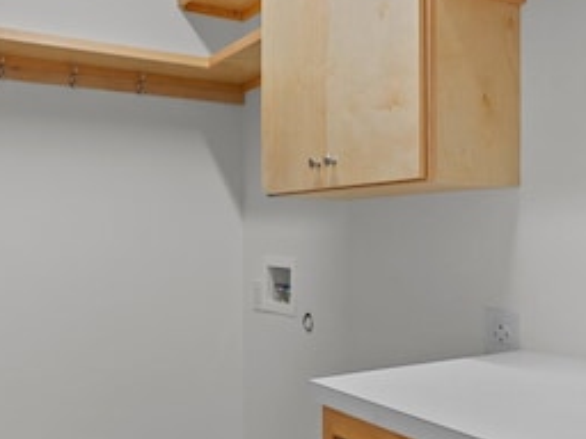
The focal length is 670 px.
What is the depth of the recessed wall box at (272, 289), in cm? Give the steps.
Edges: (276, 258), (276, 313)
Actual size ≈ 22.2 cm
Size in pixels = 313 - 258 = 55 px
Depth = focal length * actual size / size in pixels = 670 * 22.2 / 55 = 270.4 cm
